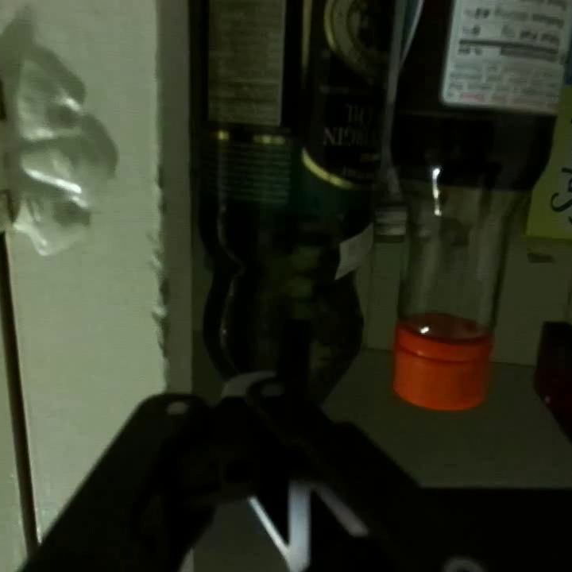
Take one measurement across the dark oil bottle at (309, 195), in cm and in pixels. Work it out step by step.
Physical span: about 5.9 cm
Edge pixels: (201, 187), (370, 200)
Span in the image = sqrt((370 - 201)^2 + (200 - 187)^2) = 169 px
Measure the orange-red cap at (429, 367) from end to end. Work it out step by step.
Physical span: about 3.0 cm
Edge pixels: (394, 363), (488, 376)
Span in the image = sqrt((488 - 394)^2 + (376 - 363)^2) = 95 px
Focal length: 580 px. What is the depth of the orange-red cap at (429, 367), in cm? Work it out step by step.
Distance = focal length * physical span / span in the image = 580 * 3.0 / 95 = 18.3 cm
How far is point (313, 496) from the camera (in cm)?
9.6
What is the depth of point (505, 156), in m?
0.166
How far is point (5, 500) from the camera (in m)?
0.183
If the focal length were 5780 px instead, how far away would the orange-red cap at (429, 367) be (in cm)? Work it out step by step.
Distance = focal length * physical span / span in the image = 5780 * 3.0 / 95 = 182.5 cm
